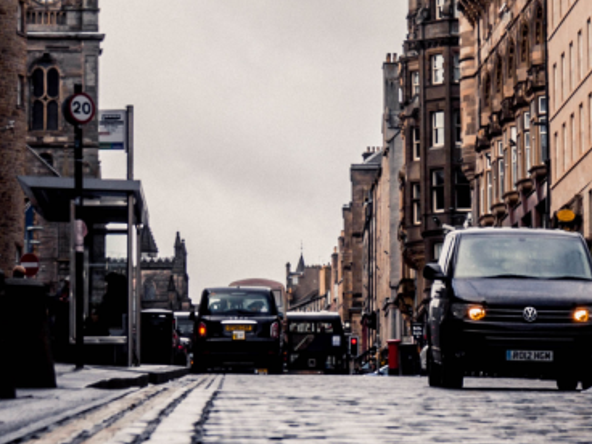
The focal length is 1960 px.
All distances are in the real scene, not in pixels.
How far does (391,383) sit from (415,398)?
21.5 feet

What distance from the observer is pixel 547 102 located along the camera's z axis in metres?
72.2

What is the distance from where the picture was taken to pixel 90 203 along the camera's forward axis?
30.9 m

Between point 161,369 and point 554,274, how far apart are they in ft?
27.6

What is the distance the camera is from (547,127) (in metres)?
71.7

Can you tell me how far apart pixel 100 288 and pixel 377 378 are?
722 centimetres

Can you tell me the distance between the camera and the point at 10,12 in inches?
3082

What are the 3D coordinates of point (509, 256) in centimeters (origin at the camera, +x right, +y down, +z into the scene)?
(249, 41, 2284)

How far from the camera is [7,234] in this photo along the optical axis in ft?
237

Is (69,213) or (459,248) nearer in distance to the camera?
(459,248)

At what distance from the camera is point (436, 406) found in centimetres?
1590

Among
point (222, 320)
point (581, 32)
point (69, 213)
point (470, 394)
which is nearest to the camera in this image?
point (470, 394)

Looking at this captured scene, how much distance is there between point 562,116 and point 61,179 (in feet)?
157

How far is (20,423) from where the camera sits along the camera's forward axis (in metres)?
11.9

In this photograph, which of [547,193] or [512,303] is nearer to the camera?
[512,303]

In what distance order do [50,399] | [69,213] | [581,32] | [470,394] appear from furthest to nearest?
[581,32] → [69,213] → [470,394] → [50,399]

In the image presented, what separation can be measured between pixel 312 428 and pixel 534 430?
4.47 feet

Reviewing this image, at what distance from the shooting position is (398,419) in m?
13.3

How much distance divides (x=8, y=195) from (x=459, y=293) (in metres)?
51.2

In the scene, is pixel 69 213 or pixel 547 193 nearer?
pixel 69 213

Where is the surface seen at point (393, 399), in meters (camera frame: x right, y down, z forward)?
(0.86, 1.58, 17.36)

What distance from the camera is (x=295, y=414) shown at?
45.6 ft

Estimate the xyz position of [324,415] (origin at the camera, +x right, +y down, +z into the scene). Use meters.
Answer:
(0.20, 1.35, 13.64)
